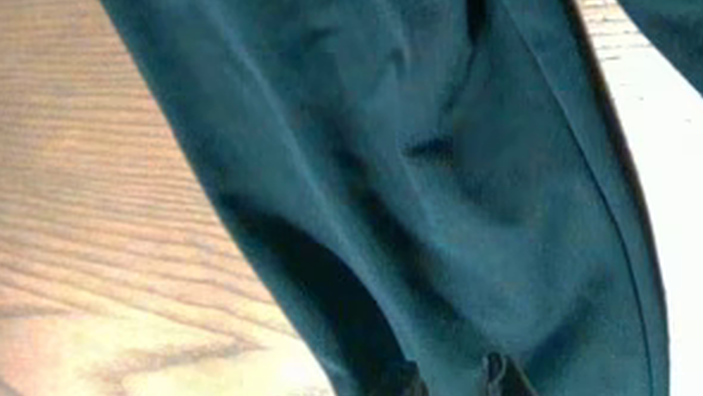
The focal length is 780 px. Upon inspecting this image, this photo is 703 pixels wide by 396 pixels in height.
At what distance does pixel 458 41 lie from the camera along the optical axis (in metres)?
0.233

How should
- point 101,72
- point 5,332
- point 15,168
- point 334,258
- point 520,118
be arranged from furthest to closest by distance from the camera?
point 5,332, point 15,168, point 101,72, point 334,258, point 520,118

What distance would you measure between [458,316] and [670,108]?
0.342 ft

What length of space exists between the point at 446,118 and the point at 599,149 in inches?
1.95

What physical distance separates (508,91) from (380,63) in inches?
1.82

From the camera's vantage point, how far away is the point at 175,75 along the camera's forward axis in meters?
0.293

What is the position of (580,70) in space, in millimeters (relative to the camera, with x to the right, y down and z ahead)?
(66, -37, 216)

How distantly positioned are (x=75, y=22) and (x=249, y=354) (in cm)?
15.4

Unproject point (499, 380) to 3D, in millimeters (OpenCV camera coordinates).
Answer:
(16, 20, 85)

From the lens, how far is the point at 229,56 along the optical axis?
282 mm

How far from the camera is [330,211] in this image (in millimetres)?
279

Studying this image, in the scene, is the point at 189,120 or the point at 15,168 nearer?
the point at 189,120

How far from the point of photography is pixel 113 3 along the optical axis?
11.83 inches

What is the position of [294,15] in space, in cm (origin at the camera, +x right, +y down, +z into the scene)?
(-1.9, -6.2, 26.3)

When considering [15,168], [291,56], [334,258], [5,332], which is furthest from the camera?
[5,332]

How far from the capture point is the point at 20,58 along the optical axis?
1.157 feet

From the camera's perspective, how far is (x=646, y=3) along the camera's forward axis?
0.196 m

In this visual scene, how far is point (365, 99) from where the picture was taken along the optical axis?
0.261 m

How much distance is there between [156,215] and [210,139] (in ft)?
0.203

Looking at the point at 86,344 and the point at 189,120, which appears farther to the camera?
the point at 86,344

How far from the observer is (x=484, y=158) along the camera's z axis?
0.792 feet

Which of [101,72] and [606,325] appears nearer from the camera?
[606,325]

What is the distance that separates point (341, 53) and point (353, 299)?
0.091m
